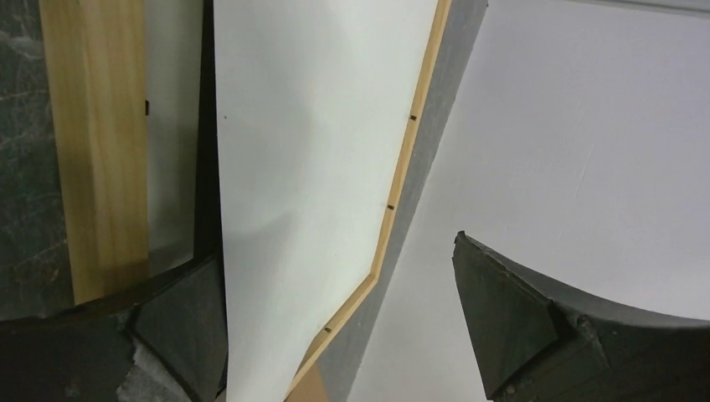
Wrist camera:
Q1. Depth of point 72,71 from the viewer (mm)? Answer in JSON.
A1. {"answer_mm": 85}

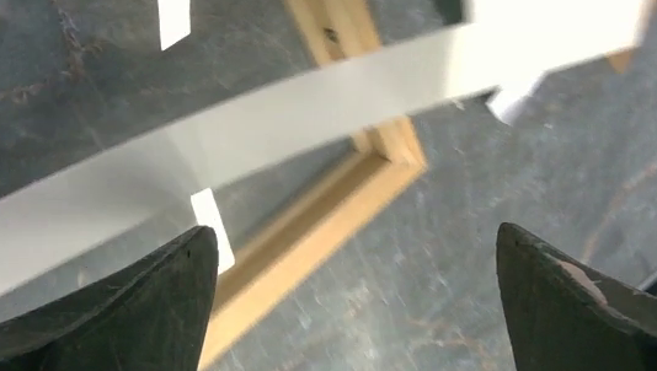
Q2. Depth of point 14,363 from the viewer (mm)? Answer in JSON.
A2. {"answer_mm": 66}

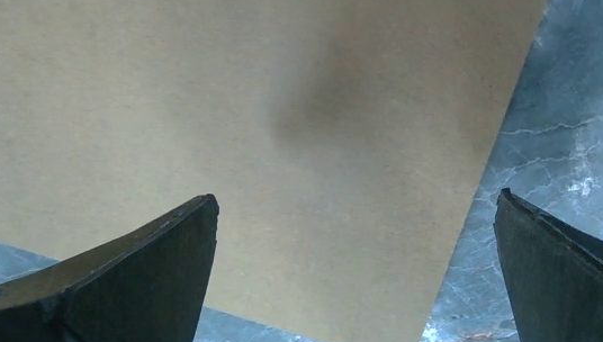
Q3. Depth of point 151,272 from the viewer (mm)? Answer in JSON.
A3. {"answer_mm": 107}

